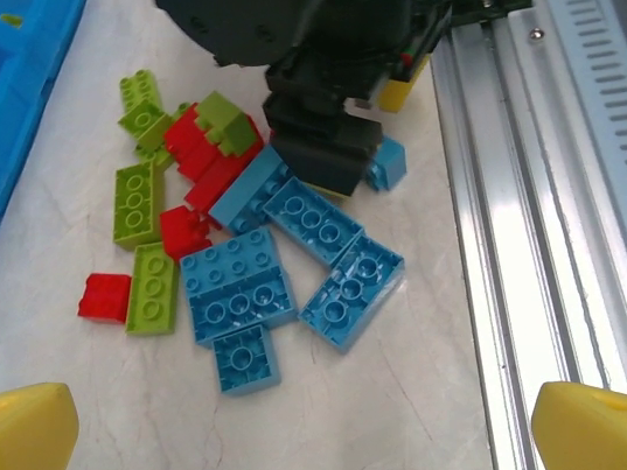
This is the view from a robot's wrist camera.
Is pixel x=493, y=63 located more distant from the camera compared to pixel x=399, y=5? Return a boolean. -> True
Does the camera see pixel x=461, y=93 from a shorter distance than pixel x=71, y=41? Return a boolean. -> True
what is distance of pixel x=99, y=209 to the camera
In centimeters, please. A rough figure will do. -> 37 cm
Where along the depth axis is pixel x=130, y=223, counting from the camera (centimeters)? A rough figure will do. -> 33 cm
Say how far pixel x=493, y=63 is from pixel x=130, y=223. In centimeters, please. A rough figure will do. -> 30 cm
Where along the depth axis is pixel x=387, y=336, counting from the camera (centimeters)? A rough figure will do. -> 27 cm
